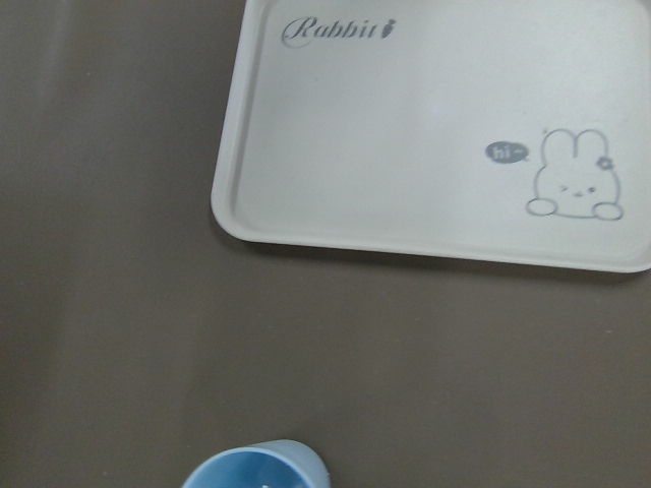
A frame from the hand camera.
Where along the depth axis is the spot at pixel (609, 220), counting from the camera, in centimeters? 30.6
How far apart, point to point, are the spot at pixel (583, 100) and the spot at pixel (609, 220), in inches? 3.5
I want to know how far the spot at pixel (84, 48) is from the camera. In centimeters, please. 39.8
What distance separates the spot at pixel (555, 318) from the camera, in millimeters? 299
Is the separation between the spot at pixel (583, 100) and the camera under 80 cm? Yes
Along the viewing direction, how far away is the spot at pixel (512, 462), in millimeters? 285
